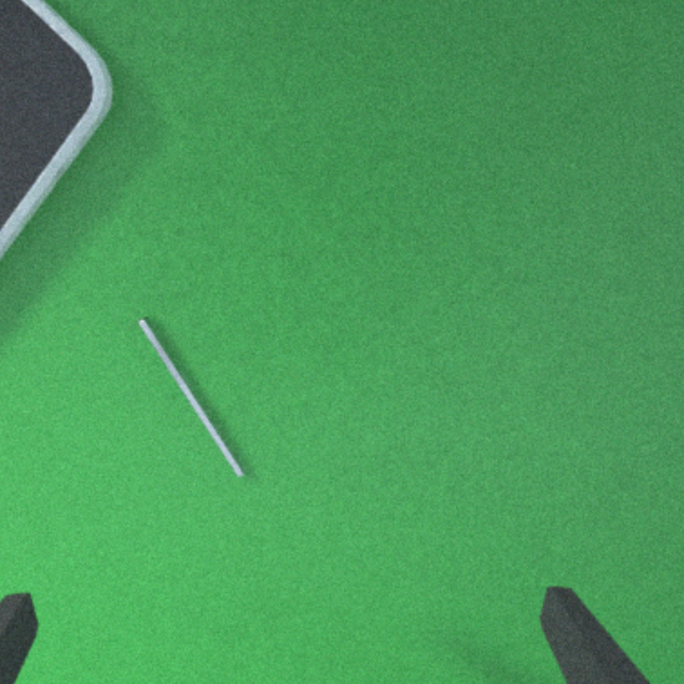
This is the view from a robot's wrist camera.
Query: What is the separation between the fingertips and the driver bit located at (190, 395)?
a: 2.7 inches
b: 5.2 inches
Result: a
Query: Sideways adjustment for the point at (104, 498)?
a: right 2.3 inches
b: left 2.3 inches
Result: b
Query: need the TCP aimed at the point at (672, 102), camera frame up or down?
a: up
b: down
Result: a
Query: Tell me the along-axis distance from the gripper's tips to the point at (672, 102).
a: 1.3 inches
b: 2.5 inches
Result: b
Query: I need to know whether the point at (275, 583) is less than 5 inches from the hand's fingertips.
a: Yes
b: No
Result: a
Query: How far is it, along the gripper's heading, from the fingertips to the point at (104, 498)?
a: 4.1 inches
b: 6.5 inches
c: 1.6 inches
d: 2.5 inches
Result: d
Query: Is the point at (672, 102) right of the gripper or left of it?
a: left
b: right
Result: b
